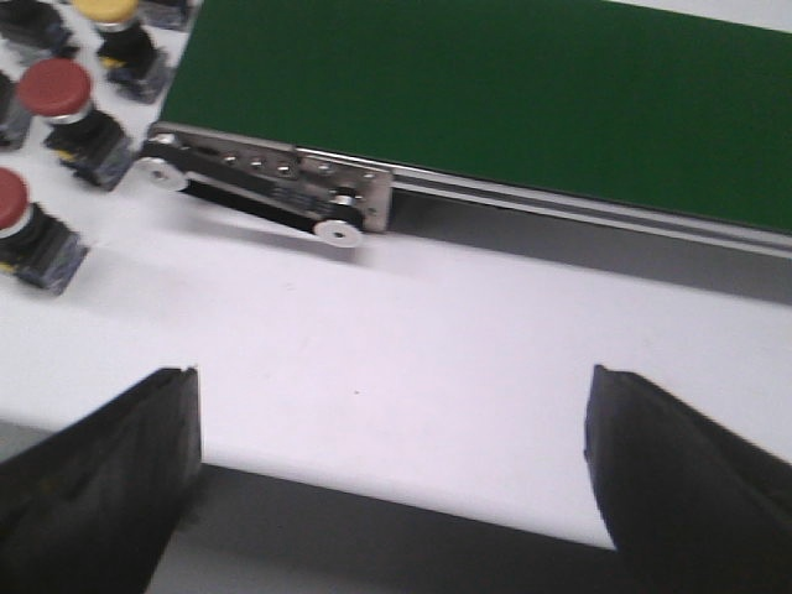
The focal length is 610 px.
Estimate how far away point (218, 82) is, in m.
0.335
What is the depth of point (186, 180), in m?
0.320
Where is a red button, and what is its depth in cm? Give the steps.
Pixel: (53, 89)
Endpoints: (16, 87), (90, 87)
Apparent span = 90 - 16 = 74 px
Real span: about 3.7 cm
Depth = focal length * real span / apparent span = 610 * 3.7 / 74 = 30.5 cm
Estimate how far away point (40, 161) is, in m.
0.385
